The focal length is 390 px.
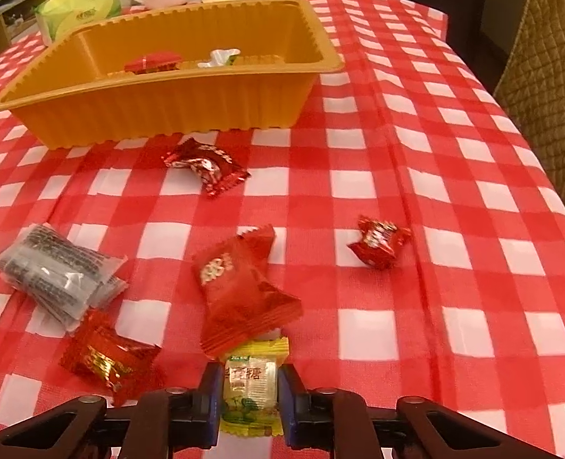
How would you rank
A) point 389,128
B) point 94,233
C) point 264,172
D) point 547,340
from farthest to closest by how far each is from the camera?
point 389,128, point 264,172, point 94,233, point 547,340

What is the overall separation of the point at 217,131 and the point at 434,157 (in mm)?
169

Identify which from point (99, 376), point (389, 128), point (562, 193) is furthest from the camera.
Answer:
point (562, 193)

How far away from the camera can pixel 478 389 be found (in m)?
0.16

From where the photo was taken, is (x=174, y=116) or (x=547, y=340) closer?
(x=547, y=340)

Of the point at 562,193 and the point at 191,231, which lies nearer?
the point at 191,231

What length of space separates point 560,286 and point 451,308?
0.09m

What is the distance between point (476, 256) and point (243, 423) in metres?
0.17

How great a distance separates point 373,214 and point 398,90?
179mm

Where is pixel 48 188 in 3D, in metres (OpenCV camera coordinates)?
(-0.178, -0.037, 0.268)

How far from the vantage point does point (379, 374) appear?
0.556 feet

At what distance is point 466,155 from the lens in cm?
29.0

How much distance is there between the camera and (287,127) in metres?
0.31

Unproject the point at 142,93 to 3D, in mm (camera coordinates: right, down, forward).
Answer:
(-98, -101, 264)

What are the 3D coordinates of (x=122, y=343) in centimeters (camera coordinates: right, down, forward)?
(-7.1, 5.0, 16.2)

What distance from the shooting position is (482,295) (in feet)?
0.65

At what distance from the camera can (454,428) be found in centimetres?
7.4

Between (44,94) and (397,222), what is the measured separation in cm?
26.0

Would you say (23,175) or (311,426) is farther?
(23,175)

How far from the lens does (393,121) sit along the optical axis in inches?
12.25

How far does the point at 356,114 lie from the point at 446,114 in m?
0.09

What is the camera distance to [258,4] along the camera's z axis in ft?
1.28

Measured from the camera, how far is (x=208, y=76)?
0.805 feet
